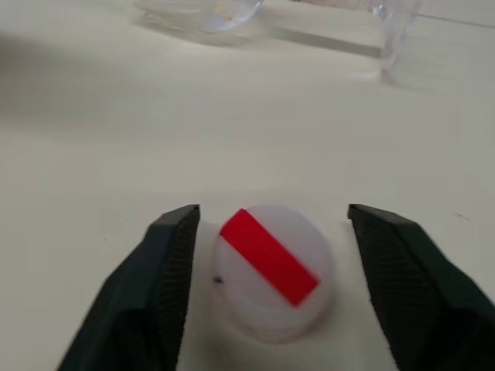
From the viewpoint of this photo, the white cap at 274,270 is 8.5 centimetres away.
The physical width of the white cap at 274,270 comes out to 3.5 centimetres.
